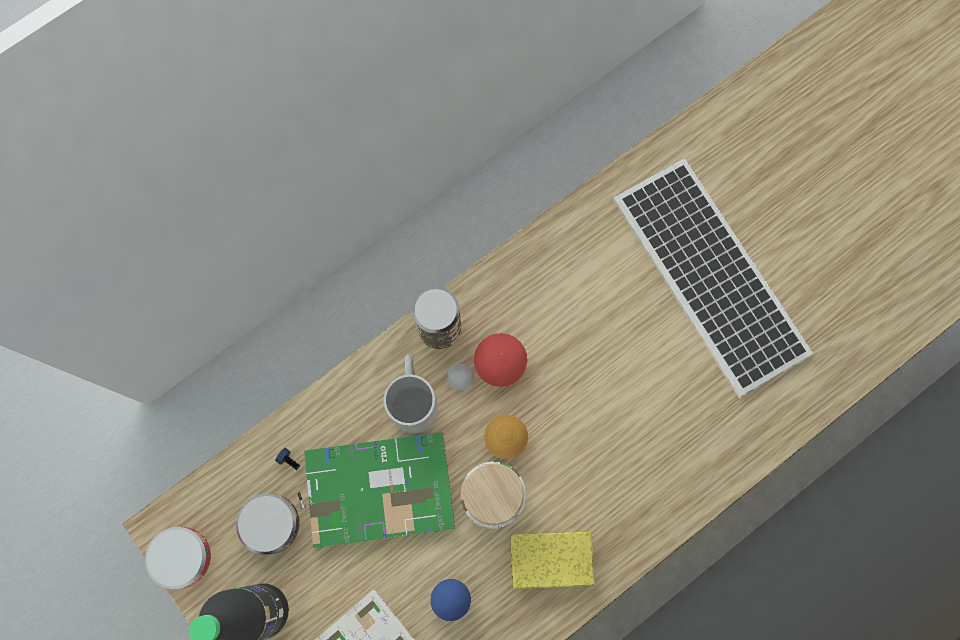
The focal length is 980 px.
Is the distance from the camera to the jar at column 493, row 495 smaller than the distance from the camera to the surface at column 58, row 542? Yes
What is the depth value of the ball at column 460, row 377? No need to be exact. 1.4 m
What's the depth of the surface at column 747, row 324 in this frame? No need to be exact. 1.5 m
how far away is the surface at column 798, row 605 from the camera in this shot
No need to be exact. 1.4 m
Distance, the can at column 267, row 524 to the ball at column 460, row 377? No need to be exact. 0.3 m
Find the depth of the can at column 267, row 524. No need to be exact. 1.4 m
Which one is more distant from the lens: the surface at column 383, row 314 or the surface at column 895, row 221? The surface at column 383, row 314
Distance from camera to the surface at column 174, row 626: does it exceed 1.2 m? Yes
